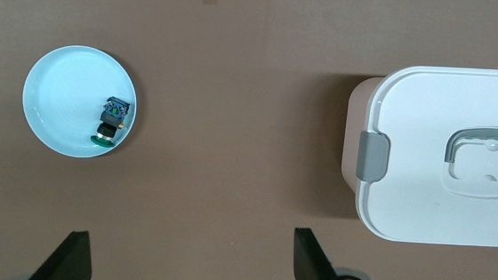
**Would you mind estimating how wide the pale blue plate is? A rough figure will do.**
Close to 184 mm.

